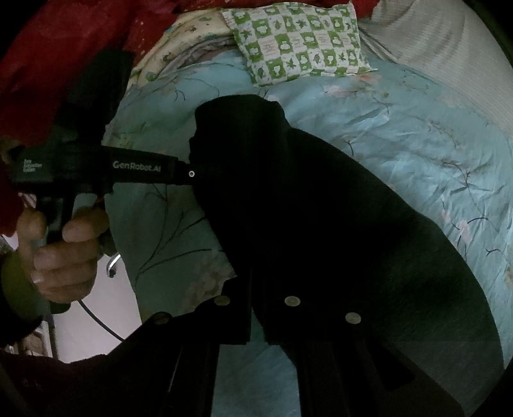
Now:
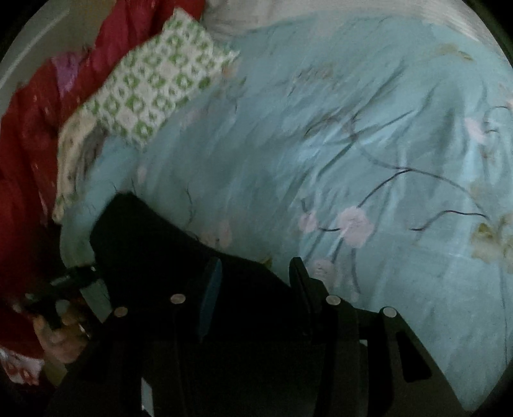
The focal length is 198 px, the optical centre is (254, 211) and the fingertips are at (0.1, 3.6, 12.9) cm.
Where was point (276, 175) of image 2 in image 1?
[428, 177]
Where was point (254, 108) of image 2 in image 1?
[403, 122]
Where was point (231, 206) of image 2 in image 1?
[396, 177]
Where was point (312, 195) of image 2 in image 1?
[447, 202]
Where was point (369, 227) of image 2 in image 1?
[471, 236]
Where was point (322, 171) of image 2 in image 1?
[452, 192]
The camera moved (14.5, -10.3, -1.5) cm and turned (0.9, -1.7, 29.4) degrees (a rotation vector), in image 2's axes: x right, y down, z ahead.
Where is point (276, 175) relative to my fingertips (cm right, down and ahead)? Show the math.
Match in image 1: (428, 177)
Lens distortion: too large to triangulate
Estimated depth ≈ 17.5 cm
Right of the camera = (x - centre x) × depth / focal length = (276 - 254) × 17.5 / 198 = 1.9 cm
Down from the camera = (y - centre y) × depth / focal length = (175 - 211) × 17.5 / 198 = -3.2 cm
Offset = (right, down, depth) - fingertips = (1.9, -3.2, 17.5) - (0.1, 3.6, 12.9) = (1.8, -6.8, 4.6) cm
Between the fingers? no
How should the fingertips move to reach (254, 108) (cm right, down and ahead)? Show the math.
Match in image 1: (403, 122)
Lens distortion: too large to triangulate
Estimated depth ≈ 23.9 cm
Right of the camera ≈ -0.1 cm
Down from the camera ≈ -13.8 cm
Offset = (right, down, depth) - fingertips = (-0.1, -13.8, 23.9) - (0.1, 3.6, 12.9) = (-0.2, -17.4, 11.0) cm
Between the fingers? no
